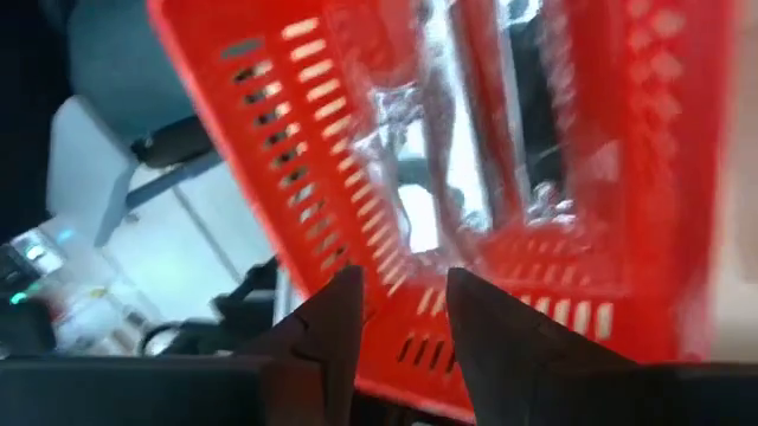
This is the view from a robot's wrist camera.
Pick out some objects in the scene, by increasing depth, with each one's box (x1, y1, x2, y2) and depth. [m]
- clear plastic package: [494, 0, 576, 226]; 0.112 m
- clear plastic package: [353, 0, 496, 271]; 0.137 m

